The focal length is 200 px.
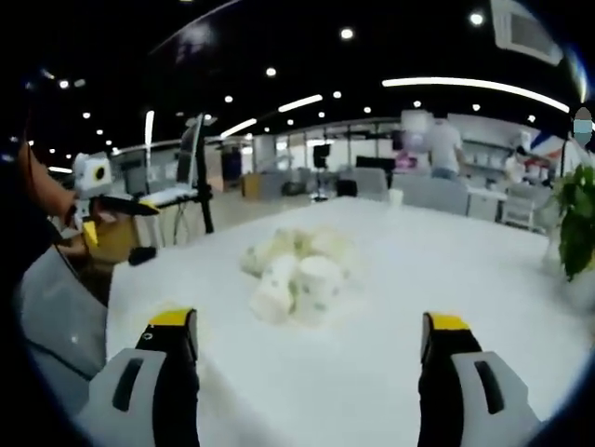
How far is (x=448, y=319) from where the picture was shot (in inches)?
3.03

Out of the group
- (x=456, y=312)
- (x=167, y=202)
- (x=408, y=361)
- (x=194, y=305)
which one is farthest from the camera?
(x=167, y=202)

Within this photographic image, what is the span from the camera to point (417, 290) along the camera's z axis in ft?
0.98

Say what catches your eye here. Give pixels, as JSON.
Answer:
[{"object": "plant", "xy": [581, 233]}]

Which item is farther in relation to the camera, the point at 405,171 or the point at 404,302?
the point at 405,171

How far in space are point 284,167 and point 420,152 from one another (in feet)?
12.10

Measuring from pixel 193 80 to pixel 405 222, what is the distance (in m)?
4.02

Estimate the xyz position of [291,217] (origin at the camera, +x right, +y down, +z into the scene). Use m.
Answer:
(-0.064, -0.035, 0.784)

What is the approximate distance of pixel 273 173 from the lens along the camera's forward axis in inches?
194.17

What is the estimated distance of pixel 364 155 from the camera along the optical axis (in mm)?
4902

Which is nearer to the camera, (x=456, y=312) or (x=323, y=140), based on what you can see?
(x=456, y=312)

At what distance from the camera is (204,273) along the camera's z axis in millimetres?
377

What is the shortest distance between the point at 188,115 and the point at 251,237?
520.1 cm

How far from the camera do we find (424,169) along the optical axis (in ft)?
8.36

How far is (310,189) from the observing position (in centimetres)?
525.6

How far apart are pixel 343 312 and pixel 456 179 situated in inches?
89.15

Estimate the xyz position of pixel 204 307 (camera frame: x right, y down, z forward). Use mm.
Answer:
(-168, 133, 272)

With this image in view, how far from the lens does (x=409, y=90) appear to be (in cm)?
324.1
